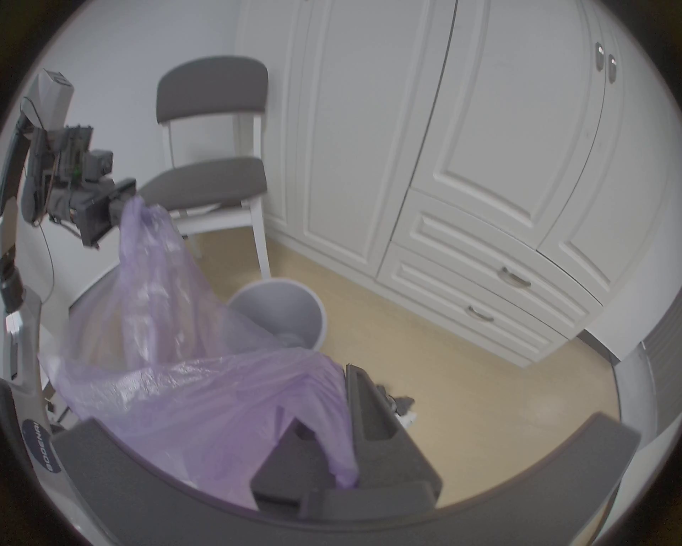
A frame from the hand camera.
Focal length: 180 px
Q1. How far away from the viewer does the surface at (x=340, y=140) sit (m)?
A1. 0.471 m

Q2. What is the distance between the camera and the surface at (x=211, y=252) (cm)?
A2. 79.8 cm

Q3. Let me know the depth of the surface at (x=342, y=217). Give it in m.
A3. 0.631 m

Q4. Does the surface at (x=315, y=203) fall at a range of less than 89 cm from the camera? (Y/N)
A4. Y

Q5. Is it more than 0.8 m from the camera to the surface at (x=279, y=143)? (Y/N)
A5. N

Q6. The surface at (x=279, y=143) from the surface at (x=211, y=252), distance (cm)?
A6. 60.5 cm

